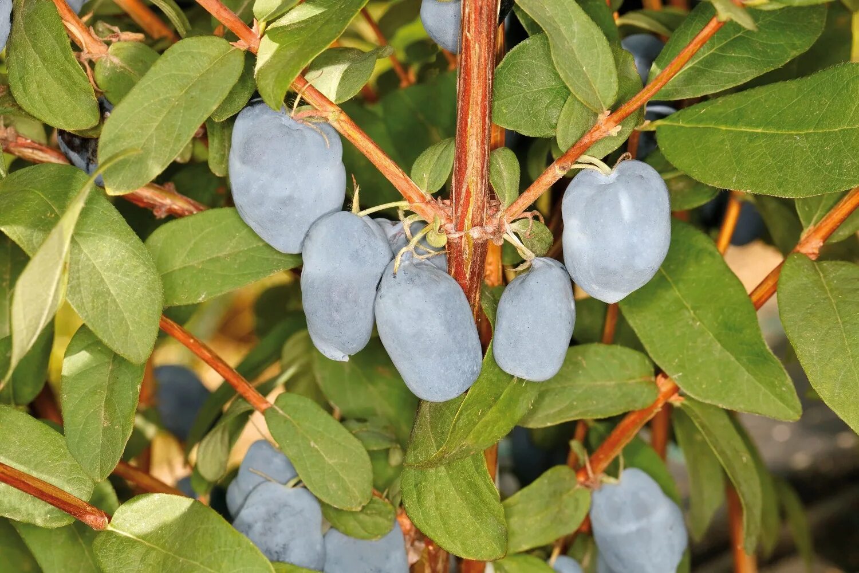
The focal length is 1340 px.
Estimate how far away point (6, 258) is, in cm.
20.3
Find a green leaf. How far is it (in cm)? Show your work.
Location: (708, 330)
Opposite edges: (663, 262), (776, 418)
Apparent size = sqrt((776 - 663)**2 + (418 - 262)**2) = 193 px
Real size ~ 2.7 cm
Depth = focal length * real size / apparent size = 1340 * 2.7 / 193 = 18.7 cm
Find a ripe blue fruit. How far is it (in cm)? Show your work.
Location: (284, 175)
Opposite edges: (260, 101), (300, 252)
Apparent size = sqrt((300 - 260)**2 + (252 - 101)**2) = 156 px
Real size ~ 1.9 cm
Depth = focal length * real size / apparent size = 1340 * 1.9 / 156 = 16.3 cm
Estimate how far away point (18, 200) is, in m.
0.16
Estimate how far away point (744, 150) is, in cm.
16.8
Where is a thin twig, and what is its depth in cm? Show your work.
Location: (216, 364)
Opposite edges: (161, 317), (268, 408)
Apparent size = sqrt((268 - 161)**2 + (408 - 317)**2) = 140 px
Real size ~ 2.0 cm
Depth = focal length * real size / apparent size = 1340 * 2.0 / 140 = 19.1 cm
